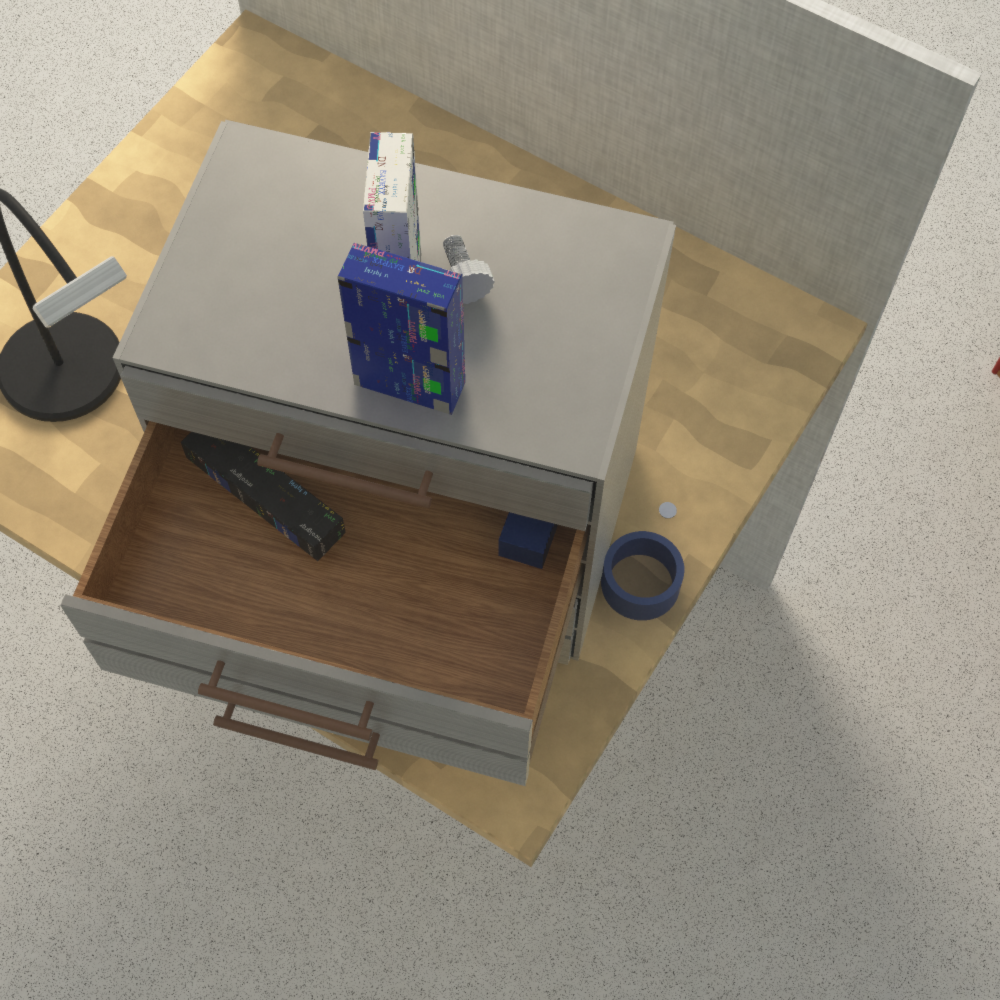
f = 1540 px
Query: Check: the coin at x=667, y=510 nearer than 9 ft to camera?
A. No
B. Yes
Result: B. Yes
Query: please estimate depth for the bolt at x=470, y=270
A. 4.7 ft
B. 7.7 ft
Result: A. 4.7 ft
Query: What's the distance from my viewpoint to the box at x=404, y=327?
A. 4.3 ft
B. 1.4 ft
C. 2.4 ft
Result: A. 4.3 ft
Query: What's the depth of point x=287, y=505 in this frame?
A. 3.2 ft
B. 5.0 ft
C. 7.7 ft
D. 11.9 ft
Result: B. 5.0 ft
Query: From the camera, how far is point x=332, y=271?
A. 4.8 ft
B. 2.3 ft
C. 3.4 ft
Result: A. 4.8 ft
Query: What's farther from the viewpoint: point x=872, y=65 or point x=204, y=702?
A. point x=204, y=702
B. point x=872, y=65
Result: A. point x=204, y=702
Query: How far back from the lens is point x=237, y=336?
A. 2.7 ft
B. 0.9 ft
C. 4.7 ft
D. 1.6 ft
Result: C. 4.7 ft
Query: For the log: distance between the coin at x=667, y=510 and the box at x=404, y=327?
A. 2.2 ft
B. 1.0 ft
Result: A. 2.2 ft
